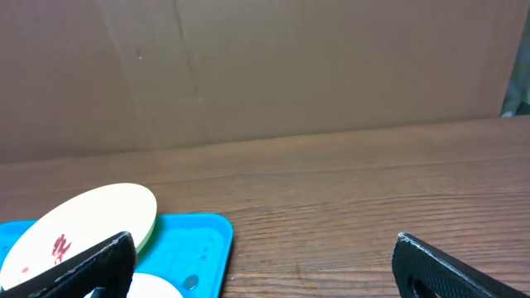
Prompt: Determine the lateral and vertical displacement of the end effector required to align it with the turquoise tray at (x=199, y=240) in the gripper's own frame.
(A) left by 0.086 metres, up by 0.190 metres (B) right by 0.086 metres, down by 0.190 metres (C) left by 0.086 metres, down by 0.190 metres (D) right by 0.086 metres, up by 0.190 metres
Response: (C) left by 0.086 metres, down by 0.190 metres

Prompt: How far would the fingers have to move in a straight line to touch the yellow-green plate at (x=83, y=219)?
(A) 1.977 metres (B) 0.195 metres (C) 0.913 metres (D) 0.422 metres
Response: (D) 0.422 metres

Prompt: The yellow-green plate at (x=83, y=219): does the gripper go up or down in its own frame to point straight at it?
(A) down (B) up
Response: (A) down

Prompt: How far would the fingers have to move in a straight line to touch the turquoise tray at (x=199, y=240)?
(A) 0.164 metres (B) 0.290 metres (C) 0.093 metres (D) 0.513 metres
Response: (B) 0.290 metres

